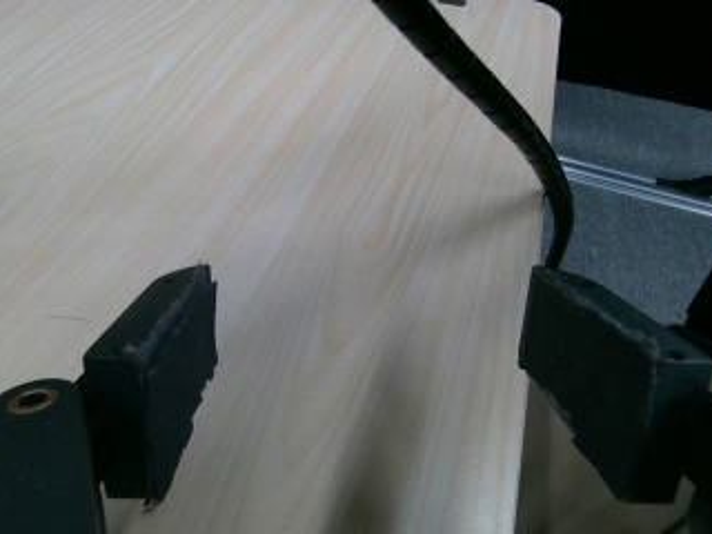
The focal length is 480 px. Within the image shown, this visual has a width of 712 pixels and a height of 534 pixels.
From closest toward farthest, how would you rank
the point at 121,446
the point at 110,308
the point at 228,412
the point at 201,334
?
the point at 121,446, the point at 201,334, the point at 228,412, the point at 110,308

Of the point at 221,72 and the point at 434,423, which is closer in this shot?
the point at 434,423

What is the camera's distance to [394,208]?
22.3 centimetres

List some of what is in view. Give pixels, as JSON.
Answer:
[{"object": "black cable", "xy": [512, 112]}]

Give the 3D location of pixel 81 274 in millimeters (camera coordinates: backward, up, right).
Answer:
(-183, -3, -109)

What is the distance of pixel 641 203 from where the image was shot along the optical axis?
1256mm

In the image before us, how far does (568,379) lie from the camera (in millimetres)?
89

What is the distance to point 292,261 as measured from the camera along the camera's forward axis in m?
0.197

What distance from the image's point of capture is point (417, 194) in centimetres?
23.0

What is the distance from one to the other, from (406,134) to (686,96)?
4.568ft

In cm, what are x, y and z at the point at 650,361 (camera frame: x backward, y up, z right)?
(-7.1, -1.3, 4.2)

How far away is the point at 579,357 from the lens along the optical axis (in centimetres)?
8.7

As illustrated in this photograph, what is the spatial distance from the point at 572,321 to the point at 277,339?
0.109 metres

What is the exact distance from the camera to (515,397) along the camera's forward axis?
0.167 meters

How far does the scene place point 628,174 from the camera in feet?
4.344

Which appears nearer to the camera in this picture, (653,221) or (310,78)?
(310,78)

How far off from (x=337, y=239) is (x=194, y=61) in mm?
170

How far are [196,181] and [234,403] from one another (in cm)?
11.4
